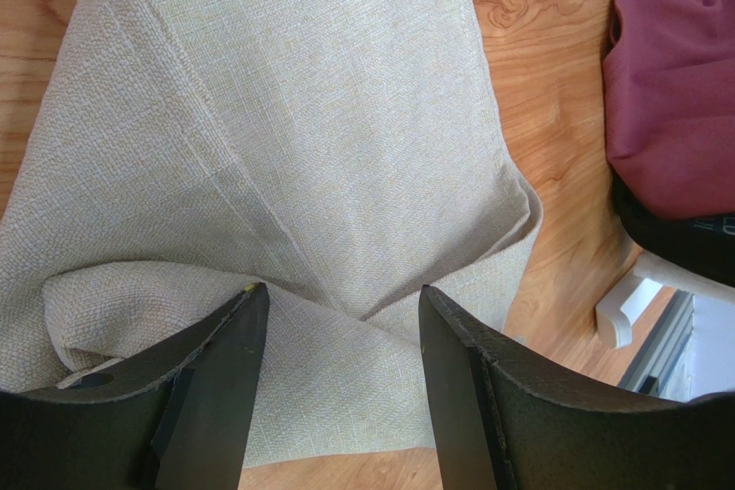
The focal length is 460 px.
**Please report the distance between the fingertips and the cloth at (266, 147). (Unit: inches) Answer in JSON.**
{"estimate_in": 2.3}

